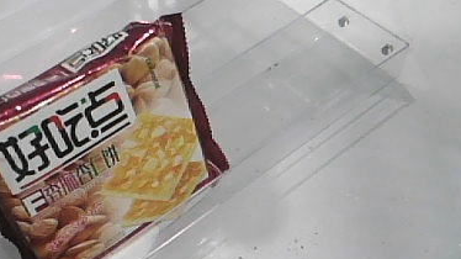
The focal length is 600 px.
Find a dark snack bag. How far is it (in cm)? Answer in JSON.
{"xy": [84, 156], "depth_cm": 32.9}
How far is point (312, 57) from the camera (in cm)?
49.5
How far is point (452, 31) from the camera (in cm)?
50.1
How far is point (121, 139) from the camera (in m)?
0.338
